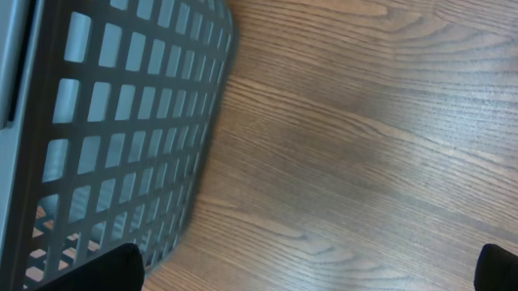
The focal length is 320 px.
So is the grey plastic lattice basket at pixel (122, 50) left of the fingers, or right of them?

left

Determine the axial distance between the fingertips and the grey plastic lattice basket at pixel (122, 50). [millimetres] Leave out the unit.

140

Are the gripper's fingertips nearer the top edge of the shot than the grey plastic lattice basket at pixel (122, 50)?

no

